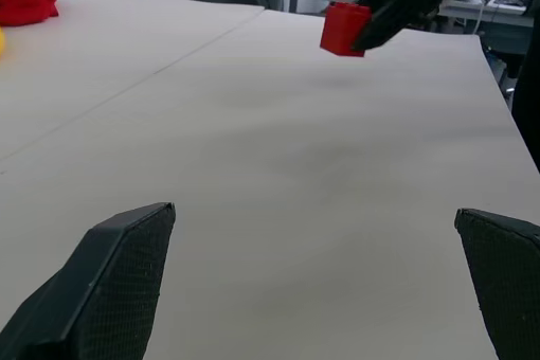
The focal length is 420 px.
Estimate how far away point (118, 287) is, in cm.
6.8
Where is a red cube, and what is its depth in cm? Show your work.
Pixel: (344, 27)
Edges: (340, 55), (350, 3)
Size in pixels = √((350 − 340)² + (55 − 3)²) = 53 px
True size ≈ 4.3 cm
Depth = focal length × true size ÷ size in pixels = 420 × 4.3 ÷ 53 = 34.1 cm
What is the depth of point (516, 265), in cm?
7.8
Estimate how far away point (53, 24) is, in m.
0.643
